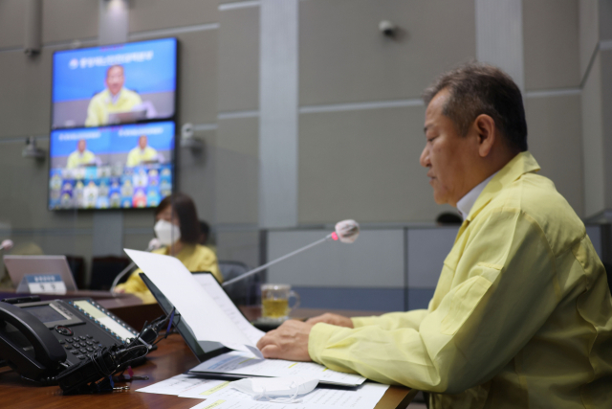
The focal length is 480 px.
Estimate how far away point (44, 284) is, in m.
1.996
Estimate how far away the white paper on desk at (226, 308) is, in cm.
116.4
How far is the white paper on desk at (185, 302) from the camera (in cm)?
92.1
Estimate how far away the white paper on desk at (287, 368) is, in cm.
90.2
